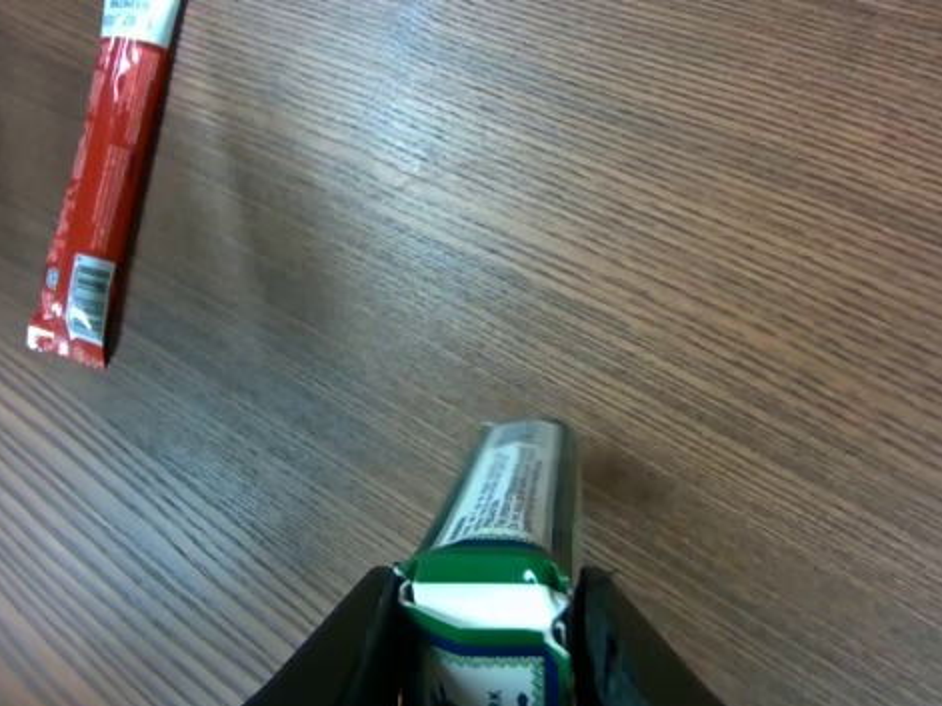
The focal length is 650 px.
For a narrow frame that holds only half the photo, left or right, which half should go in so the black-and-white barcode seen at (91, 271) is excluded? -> right
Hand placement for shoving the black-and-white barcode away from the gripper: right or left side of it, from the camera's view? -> right
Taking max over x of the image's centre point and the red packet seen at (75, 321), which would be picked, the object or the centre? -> the centre
